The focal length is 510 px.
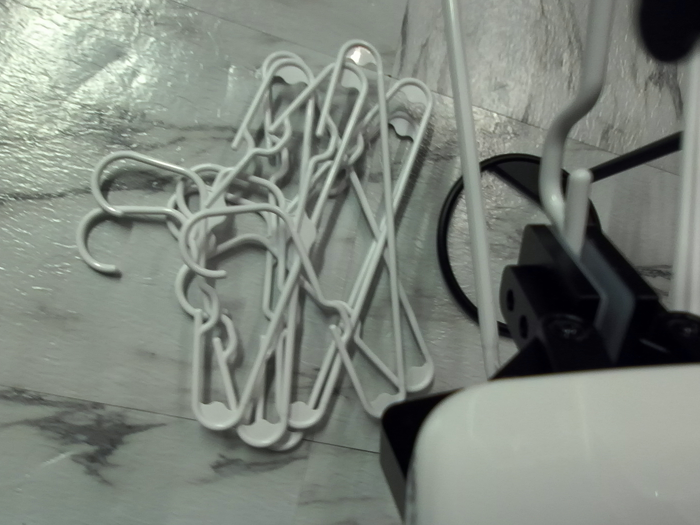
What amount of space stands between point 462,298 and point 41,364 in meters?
0.32

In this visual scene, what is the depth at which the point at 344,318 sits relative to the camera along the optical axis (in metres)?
0.41

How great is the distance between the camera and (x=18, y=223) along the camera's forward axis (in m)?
0.37

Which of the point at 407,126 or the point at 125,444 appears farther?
the point at 407,126

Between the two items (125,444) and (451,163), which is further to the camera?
(451,163)

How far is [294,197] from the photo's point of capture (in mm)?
408

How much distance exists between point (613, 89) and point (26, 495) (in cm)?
59.0

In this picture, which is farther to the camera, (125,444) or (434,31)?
(434,31)

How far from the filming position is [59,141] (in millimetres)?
376

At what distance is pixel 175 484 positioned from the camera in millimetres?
376

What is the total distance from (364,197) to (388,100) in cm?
8.9

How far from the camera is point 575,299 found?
117mm

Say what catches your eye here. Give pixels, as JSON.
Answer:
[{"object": "white hanger", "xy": [596, 67]}]

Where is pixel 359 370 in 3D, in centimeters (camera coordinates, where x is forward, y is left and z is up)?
(41.5, -0.8, -8.7)

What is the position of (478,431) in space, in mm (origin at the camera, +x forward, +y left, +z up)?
(70, -18, -23)

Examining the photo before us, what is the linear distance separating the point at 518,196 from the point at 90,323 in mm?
363

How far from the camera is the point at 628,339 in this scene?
117 mm

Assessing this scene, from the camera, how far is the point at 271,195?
402mm
